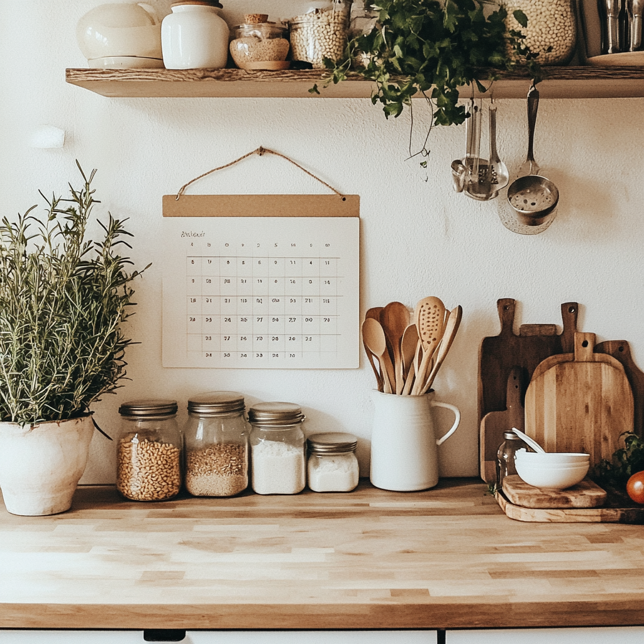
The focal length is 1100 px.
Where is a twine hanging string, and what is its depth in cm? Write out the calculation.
Location: (260, 153)
Edge pixels: (182, 185), (341, 193)
Apparent size = sqrt((341 - 182)^2 + (193 - 185)^2) = 159 px
Real size ≈ 25.7 cm
Depth = focal length * real size / apparent size = 1100 * 25.7 / 159 = 177.8 cm
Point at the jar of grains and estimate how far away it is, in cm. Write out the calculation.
Location: (149, 450)
Edge pixels: (148, 500), (150, 400)
Apparent size = sqrt((150 - 148)^2 + (500 - 400)^2) = 100 px
Real size ≈ 15.5 cm
Depth = focal length * real size / apparent size = 1100 * 15.5 / 100 = 170.5 cm
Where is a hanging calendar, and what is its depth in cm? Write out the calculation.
Location: (261, 282)
Edge pixels: (164, 278), (357, 284)
Apparent size = sqrt((357 - 164)^2 + (284 - 278)^2) = 193 px
Real size ≈ 31.3 cm
Depth = focal length * real size / apparent size = 1100 * 31.3 / 193 = 178.4 cm
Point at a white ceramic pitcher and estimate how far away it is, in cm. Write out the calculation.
Location: (405, 441)
Edge pixels: (400, 491), (410, 396)
Apparent size = sqrt((410 - 400)^2 + (491 - 396)^2) = 96 px
Real size ≈ 15.0 cm
Depth = focal length * real size / apparent size = 1100 * 15.0 / 96 = 171.9 cm
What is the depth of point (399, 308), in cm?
178.1
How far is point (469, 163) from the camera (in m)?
1.720
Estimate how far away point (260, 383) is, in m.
1.796
